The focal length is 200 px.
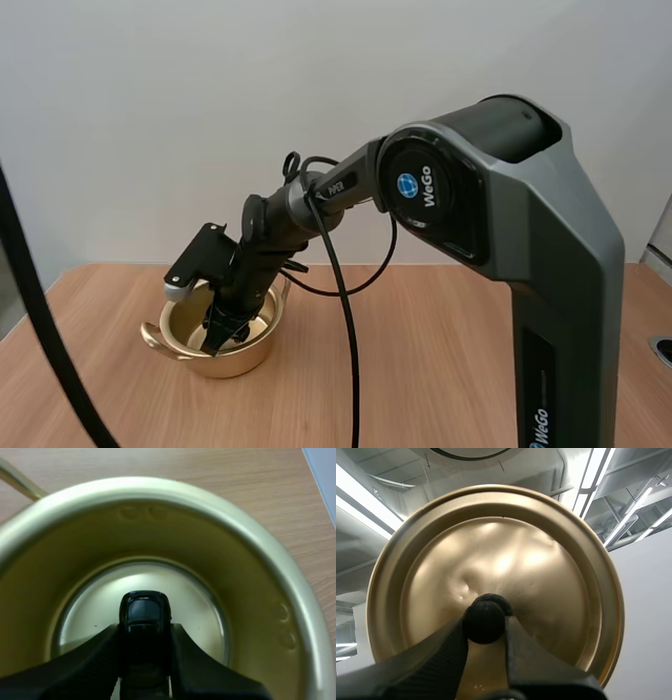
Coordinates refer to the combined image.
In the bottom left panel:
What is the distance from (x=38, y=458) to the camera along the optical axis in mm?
170

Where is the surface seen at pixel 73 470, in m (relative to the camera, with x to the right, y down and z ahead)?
(-0.081, -0.090, 0.172)

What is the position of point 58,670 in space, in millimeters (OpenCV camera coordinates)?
(-34, 29, 63)

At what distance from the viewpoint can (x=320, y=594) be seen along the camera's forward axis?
0.174 meters

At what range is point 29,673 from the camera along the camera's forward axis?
0.060 meters

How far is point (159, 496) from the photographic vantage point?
9.7 centimetres

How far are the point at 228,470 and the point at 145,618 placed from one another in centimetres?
16.3

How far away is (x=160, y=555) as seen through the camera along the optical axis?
0.502 feet

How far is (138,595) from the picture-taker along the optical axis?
112 millimetres

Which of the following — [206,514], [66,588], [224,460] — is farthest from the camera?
[224,460]

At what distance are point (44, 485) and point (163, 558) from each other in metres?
0.116

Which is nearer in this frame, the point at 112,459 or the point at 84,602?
the point at 84,602

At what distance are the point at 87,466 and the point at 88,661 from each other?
0.550 ft

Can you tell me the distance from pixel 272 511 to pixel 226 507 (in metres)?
0.112

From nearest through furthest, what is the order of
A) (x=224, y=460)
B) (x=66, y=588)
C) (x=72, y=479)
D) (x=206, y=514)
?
(x=206, y=514)
(x=66, y=588)
(x=72, y=479)
(x=224, y=460)

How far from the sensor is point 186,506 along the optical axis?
0.099 meters

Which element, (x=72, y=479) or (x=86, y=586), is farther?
(x=72, y=479)

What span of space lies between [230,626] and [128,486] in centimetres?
11.7

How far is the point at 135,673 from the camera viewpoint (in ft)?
0.349

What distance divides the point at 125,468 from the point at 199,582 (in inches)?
4.72

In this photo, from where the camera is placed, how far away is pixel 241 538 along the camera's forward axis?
10.2 centimetres

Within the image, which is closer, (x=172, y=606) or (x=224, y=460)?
(x=172, y=606)

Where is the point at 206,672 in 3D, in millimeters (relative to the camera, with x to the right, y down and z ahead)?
(11, 30, 62)
